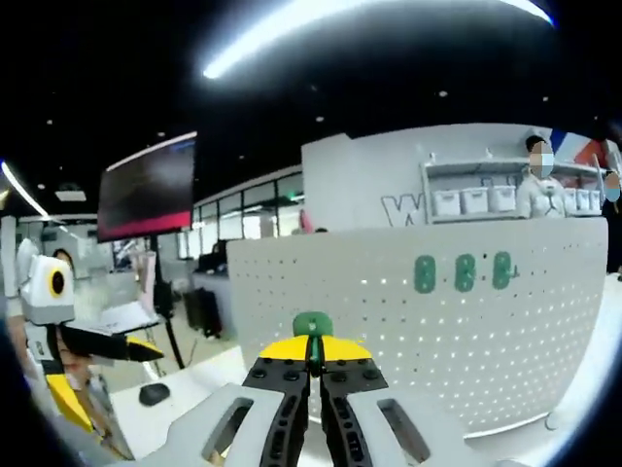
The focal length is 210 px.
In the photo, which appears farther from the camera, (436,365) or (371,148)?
(371,148)

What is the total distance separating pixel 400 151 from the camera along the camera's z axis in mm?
2473

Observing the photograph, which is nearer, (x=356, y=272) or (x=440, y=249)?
(x=440, y=249)

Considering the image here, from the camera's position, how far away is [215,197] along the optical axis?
5.26 meters

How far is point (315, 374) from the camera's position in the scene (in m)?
0.09

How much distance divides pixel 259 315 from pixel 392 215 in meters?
2.56

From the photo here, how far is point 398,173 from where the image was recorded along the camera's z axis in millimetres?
2518

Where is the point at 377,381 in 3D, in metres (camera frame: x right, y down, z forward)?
(0.023, 0.052, 0.060)

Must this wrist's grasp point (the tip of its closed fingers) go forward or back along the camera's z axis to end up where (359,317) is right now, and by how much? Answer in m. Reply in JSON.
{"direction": "forward", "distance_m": 0.129}

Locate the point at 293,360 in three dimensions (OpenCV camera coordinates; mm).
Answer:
(-9, 51, 77)

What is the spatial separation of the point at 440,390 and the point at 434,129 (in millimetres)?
3015

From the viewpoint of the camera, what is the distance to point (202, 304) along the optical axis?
7.236 ft

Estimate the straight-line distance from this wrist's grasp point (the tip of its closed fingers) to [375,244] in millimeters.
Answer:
141

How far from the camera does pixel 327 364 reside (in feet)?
0.25

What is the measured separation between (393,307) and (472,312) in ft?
0.35

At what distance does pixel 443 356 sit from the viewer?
0.651ft

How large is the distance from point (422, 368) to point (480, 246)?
174 millimetres

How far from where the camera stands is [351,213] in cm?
271.5

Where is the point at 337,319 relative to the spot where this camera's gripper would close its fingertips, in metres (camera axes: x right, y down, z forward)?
(0.021, 0.054, 0.144)

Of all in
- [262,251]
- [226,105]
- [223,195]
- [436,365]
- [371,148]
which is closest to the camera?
[436,365]

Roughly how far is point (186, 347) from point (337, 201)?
2.75m

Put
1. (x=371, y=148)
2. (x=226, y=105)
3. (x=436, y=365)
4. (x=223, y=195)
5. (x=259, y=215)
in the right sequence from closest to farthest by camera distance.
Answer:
(x=436, y=365)
(x=226, y=105)
(x=371, y=148)
(x=259, y=215)
(x=223, y=195)

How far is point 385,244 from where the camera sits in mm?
238

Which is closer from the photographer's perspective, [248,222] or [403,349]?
[403,349]

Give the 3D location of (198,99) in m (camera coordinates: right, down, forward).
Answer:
(-1.320, -1.604, 1.656)

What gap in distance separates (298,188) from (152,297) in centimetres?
360.3

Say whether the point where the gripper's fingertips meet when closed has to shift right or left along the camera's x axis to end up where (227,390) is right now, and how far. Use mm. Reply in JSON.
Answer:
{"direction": "left", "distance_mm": 40}
